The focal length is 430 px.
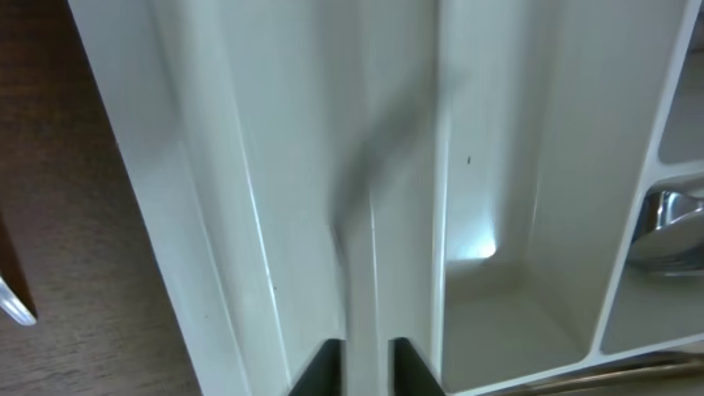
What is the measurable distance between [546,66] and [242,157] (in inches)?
5.11

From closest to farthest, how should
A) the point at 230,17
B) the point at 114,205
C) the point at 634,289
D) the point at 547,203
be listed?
the point at 230,17
the point at 114,205
the point at 547,203
the point at 634,289

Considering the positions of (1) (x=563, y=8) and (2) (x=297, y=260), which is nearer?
(1) (x=563, y=8)

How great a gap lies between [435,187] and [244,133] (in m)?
0.086

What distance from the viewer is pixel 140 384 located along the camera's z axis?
214 millimetres

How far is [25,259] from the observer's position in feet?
0.575

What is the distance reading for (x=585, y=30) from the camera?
15.3cm

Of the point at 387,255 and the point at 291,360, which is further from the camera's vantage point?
the point at 291,360

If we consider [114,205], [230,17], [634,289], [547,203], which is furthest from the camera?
[634,289]

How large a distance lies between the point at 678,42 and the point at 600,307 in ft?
0.364

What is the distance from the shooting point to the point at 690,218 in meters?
0.230

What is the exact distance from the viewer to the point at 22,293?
18.1 cm

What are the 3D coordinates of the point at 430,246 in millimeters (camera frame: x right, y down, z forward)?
(39, 24, 208)

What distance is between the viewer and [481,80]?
176 millimetres

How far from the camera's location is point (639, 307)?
0.216m

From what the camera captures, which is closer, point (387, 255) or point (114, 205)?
point (114, 205)

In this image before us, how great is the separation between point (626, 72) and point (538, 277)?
0.352ft

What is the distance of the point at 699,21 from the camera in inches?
7.03

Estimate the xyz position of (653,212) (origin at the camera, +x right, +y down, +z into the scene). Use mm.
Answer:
(164, 8, 222)

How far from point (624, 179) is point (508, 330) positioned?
0.308 ft

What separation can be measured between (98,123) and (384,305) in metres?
0.149

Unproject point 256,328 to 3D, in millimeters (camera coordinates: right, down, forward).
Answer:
(-47, 65, 211)

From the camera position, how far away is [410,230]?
0.661 feet
